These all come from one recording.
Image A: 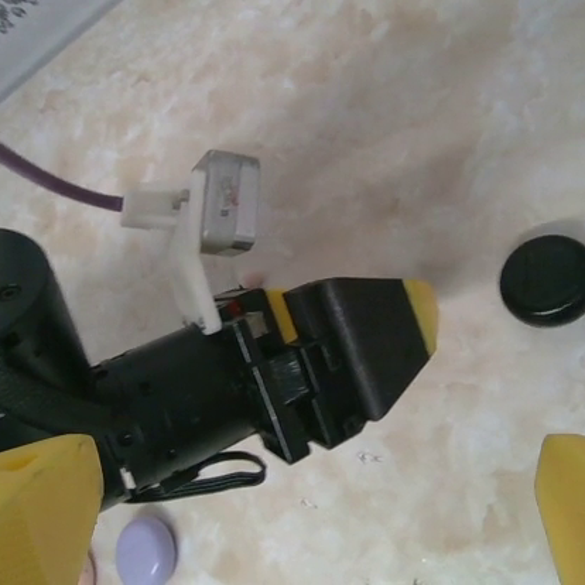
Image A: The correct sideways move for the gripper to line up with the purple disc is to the left.
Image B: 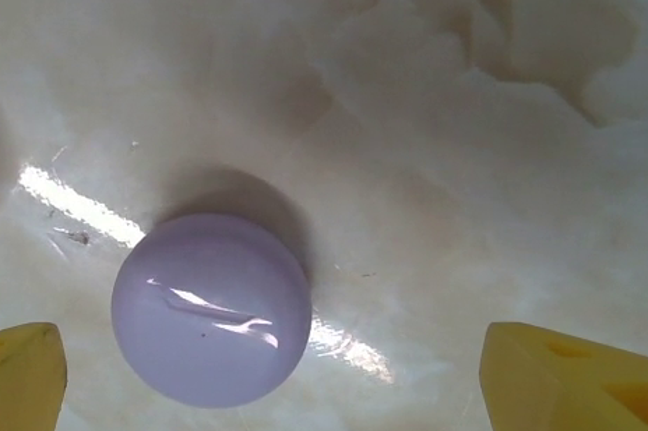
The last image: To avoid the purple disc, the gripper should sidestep right.
